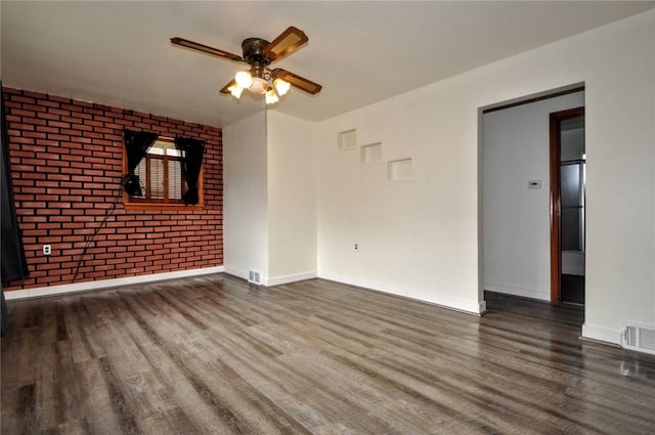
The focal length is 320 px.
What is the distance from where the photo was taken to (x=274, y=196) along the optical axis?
4.96 metres

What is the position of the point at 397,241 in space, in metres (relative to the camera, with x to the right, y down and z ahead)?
(0.95, 0.32, 4.30)

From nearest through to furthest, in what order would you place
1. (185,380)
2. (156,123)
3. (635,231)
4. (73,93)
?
(185,380) → (635,231) → (73,93) → (156,123)

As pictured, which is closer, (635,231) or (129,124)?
(635,231)

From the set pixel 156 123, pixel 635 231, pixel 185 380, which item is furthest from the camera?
pixel 156 123

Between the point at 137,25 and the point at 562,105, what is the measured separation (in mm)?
4695

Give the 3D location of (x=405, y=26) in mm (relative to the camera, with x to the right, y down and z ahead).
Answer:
(655, -1601, 2664)

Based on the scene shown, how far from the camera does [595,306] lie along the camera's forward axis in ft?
9.09

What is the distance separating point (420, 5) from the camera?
240cm

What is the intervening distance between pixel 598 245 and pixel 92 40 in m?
4.81

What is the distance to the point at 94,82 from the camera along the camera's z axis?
3.82 m

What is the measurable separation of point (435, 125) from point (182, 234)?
172 inches

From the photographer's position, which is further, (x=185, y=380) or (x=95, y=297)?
(x=95, y=297)

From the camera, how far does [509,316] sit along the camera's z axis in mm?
3471

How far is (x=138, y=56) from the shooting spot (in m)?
3.17

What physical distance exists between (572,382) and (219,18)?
367 cm

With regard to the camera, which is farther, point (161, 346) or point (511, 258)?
point (511, 258)

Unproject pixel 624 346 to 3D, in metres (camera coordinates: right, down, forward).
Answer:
(2.41, 1.04, 2.58)

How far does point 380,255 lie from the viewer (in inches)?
179

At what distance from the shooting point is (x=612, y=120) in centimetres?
266

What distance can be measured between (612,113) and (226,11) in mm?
3242

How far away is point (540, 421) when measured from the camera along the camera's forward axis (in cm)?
172

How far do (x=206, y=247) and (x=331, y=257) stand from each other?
2302mm
